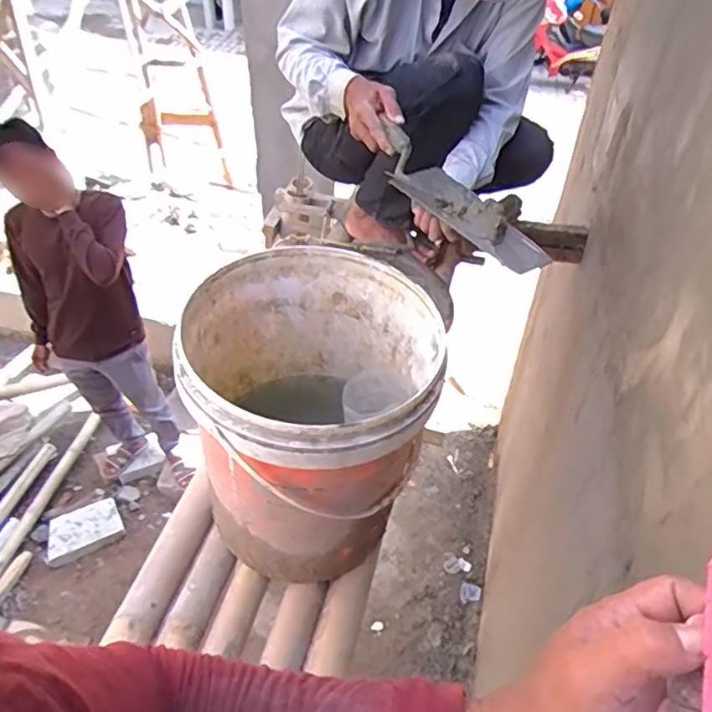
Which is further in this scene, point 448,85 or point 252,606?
point 448,85

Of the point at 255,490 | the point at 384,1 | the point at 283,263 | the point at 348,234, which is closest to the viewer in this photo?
the point at 255,490

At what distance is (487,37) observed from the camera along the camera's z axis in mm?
1199

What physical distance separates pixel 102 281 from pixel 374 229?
1.266 m

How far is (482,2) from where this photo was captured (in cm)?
115.0

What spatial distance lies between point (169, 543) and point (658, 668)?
785 mm

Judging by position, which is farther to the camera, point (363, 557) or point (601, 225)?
point (601, 225)

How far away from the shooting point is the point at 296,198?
5.518 feet

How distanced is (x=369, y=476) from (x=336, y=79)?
0.732m

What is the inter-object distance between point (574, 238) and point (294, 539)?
47.22 inches

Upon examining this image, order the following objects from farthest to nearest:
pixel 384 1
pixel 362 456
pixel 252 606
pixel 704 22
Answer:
pixel 384 1
pixel 704 22
pixel 252 606
pixel 362 456

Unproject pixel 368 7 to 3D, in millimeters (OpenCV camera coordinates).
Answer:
(23, -616, 1097)

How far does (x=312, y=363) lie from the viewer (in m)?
0.967

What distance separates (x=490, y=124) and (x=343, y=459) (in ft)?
2.739

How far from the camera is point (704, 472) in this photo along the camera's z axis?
0.650 m

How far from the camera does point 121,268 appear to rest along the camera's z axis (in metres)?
2.204

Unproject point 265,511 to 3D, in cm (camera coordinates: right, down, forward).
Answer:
(-10.9, 18.8, 75.1)

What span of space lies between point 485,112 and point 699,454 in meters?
0.792

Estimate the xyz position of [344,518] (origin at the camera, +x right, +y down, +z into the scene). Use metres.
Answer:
(-0.014, 0.197, 0.751)

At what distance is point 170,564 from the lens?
91.6 cm

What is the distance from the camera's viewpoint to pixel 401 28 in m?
1.154

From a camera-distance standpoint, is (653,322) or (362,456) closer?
(362,456)

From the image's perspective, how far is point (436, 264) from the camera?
4.684 ft
